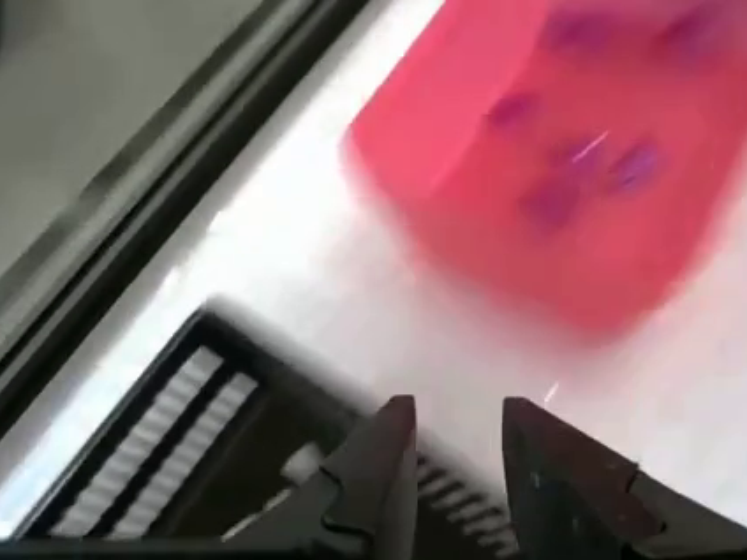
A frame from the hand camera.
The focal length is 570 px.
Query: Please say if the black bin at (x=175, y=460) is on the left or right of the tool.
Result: left
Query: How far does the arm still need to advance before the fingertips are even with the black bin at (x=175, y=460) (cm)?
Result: 9.1 cm
